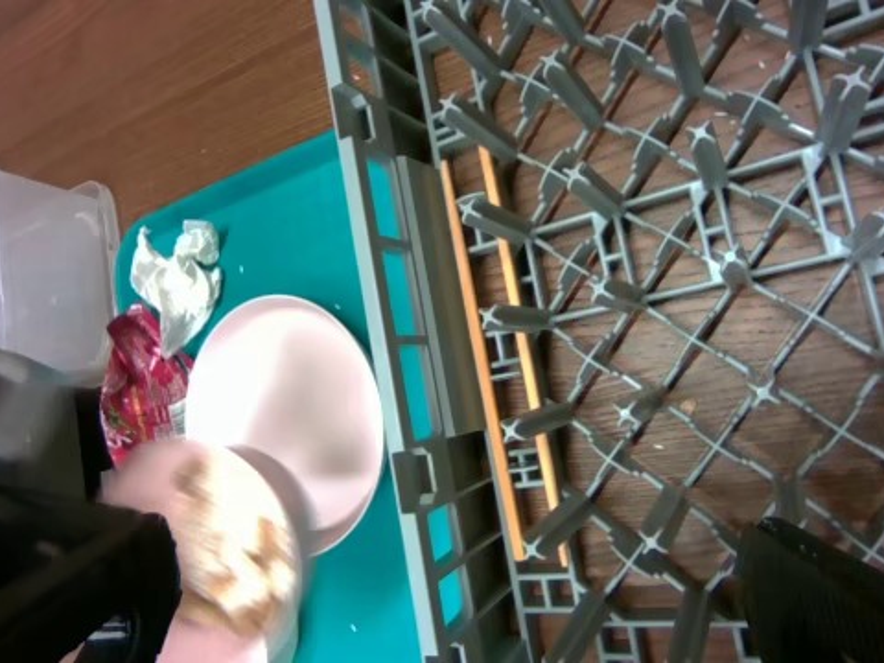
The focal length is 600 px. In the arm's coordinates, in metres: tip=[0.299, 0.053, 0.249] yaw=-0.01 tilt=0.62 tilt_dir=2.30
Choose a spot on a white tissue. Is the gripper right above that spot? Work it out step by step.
White tissue: pixel (179, 286)
Going straight down, the gripper lands at: (662, 403)
Offset right in the image ≈ -0.356 m
Offset up in the image ≈ 0.074 m
Image right, in the arm's axes = (cos(yaw), sin(yaw)) = (cos(-0.01), sin(-0.01)) = (1.000, -0.010)
Image up, in the arm's axes = (-sin(yaw), cos(yaw)) = (0.010, 1.000)
Move = offset right · image right + offset up · image up = -0.356 · (1.000, -0.010) + 0.074 · (0.010, 1.000) = (-0.355, 0.078) m
New position = tip + move = (0.299, 0.053) + (-0.355, 0.078) = (-0.056, 0.131) m
Length of the move = √((-0.355)² + 0.078²) = 0.363 m
Lined up (within 0.02 m)? 0.363 ≥ 0.02, so no
